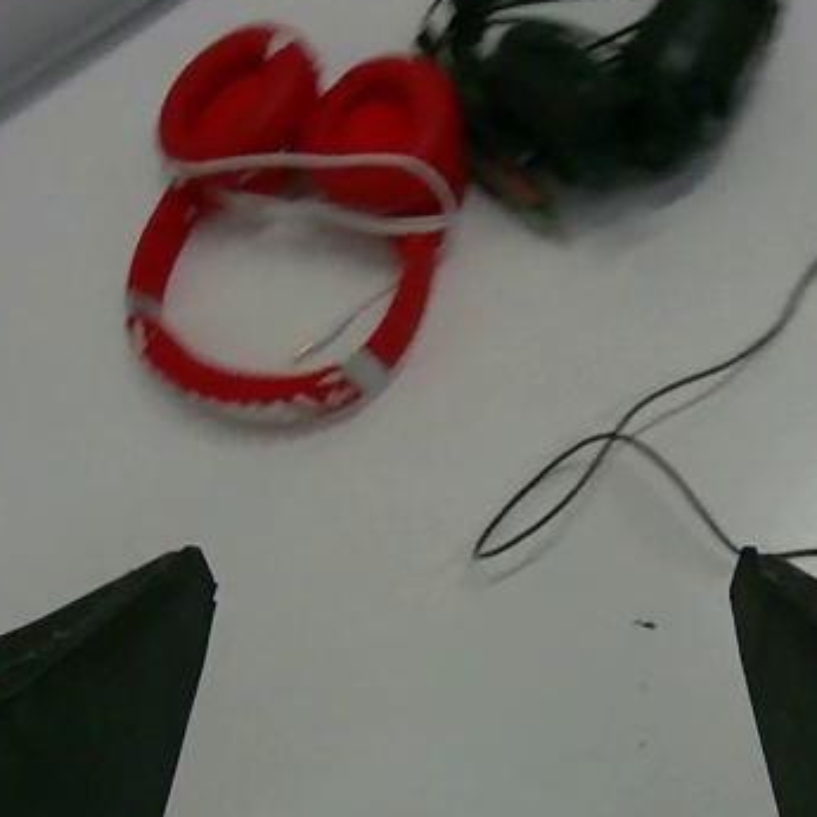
Q1. After a 180-degree roll of the camera about its lens axis, is the glossy red headphones pictured to the right or left of the black headset?
A1. Right

Q2. The black headset is not as close as the glossy red headphones to which side edge of the photo, right or left?
A2. Left

